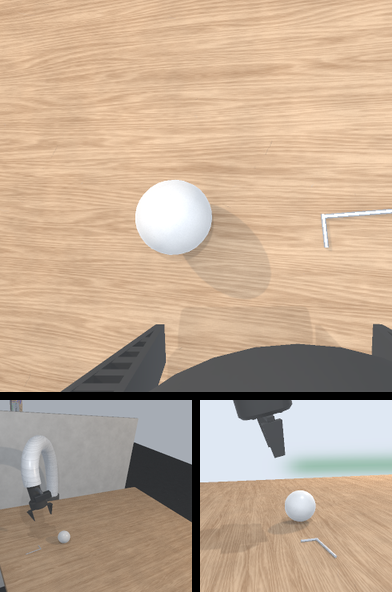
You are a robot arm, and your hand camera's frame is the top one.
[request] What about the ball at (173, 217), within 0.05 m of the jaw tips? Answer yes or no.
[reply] No
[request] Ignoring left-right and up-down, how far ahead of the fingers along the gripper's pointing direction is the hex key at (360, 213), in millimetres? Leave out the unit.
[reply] 121
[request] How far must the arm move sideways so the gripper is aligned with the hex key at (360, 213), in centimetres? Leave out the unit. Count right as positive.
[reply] 7.8
